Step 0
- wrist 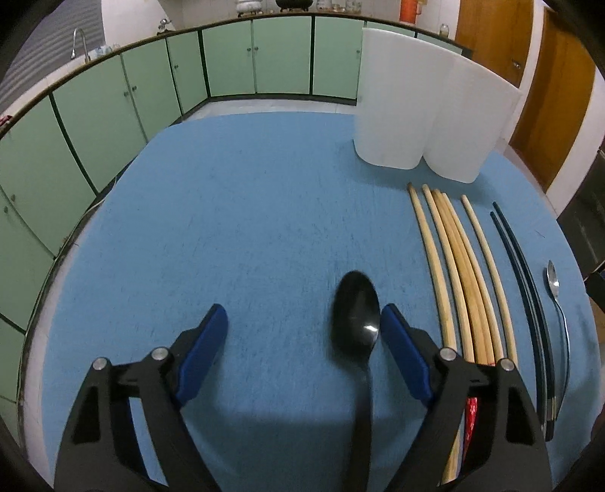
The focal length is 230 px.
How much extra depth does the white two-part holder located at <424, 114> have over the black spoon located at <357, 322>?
5.4 centimetres

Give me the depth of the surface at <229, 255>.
14.0 centimetres

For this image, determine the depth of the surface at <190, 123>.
26.1 centimetres

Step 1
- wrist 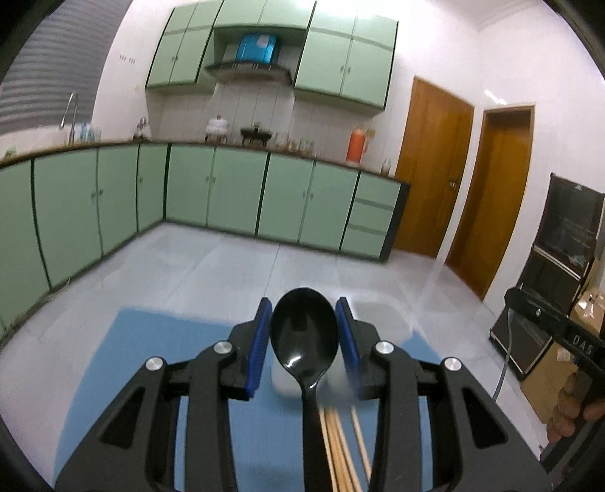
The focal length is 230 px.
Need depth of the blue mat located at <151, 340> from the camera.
27.7 centimetres

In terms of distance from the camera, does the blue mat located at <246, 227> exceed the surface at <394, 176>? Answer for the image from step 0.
No

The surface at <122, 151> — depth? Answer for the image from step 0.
97.2 centimetres

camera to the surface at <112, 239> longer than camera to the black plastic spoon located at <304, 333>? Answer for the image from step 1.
Yes

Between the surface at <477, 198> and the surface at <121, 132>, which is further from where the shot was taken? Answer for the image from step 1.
The surface at <477, 198>

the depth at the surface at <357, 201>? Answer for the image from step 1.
187.3 centimetres

